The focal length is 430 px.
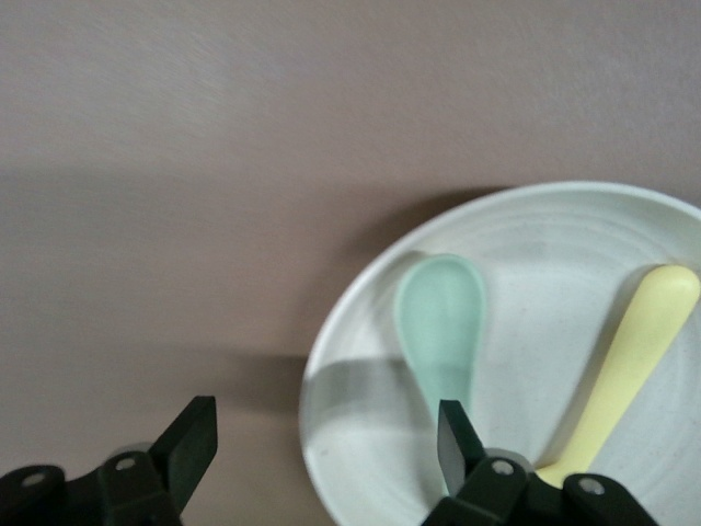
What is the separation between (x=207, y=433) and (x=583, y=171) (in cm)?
17.5

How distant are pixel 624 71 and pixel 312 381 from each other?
0.571ft

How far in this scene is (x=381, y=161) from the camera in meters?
0.170

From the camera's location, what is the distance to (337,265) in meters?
0.183

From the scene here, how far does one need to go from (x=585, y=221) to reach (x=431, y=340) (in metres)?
0.080

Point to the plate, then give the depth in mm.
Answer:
(547, 252), 179 mm

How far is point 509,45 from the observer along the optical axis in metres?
0.159

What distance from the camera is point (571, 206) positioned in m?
0.167

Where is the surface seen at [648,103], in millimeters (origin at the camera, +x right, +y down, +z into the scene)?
(116, -64, 165)

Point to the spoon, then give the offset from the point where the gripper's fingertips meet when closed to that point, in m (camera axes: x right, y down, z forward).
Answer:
(441,329), offset (0.048, -0.036, 0.017)

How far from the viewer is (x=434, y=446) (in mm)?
206

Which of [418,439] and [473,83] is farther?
[418,439]

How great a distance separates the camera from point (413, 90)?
0.163m

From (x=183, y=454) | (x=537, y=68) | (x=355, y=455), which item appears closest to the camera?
(x=183, y=454)

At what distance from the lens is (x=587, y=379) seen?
0.645 ft

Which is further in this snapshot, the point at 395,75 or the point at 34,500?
the point at 395,75

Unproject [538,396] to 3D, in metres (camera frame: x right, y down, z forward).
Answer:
(0.087, 0.060, 0.199)

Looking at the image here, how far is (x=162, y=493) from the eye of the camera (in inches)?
3.51

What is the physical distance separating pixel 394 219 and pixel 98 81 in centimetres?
12.7

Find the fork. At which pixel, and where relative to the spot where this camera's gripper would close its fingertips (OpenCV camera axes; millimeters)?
(635, 362), offset (135, -20, 22)
